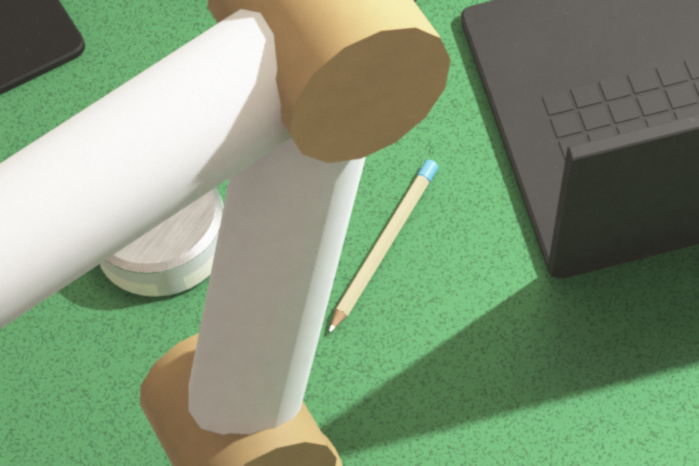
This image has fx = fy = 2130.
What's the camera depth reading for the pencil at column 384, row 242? approximately 1.32 metres
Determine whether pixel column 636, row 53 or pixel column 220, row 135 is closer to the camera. pixel column 220, row 135
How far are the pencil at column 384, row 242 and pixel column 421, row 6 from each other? approximately 0.20 metres
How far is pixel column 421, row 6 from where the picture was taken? approximately 1.44 metres
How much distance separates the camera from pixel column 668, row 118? approximately 1.35 metres
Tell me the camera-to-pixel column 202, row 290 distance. approximately 1.33 metres
